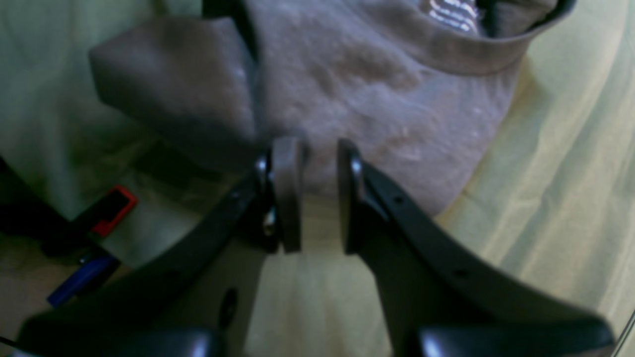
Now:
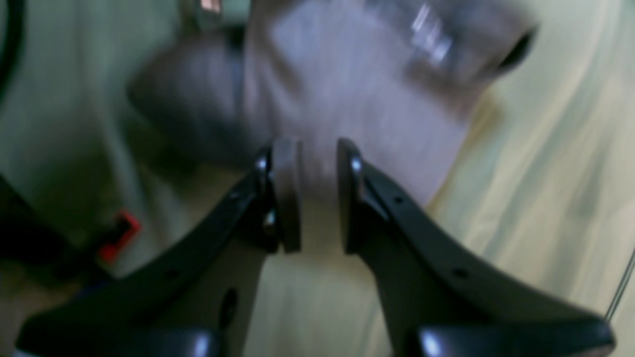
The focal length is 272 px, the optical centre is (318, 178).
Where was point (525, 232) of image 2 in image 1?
[570, 209]
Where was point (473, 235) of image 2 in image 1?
[510, 213]
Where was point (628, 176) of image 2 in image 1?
out of view
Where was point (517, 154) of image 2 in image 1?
[563, 121]
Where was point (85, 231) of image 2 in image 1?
[78, 208]
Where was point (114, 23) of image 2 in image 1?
out of view
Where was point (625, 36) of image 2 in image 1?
out of view
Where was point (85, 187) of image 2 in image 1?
[76, 159]
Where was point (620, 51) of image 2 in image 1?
out of view
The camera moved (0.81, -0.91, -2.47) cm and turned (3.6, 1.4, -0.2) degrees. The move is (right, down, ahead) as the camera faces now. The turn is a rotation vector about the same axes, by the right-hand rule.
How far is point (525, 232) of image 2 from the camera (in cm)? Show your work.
Same point in image 1: (570, 209)
Lens distortion: small
With the camera's turn undone = (570, 209) rotated by (-3.6, -1.4, 0.2) degrees = (560, 226)
Disparity in x = 560 − 525 = 35 px
Pixels from centre = 560 − 318 = 242 px
Depth = (focal length × move right − pixels from centre × move ahead) / disparity = (272 × 0.81 − 242 × (-2.47)) / 35 = (220.32 − (-597.74)) / 35 = 818.06 / 35 = 23.4 cm
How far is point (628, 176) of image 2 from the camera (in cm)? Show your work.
Same point in image 1: out of view, so can't triangulate
Estimated depth ≈ 24.0 cm
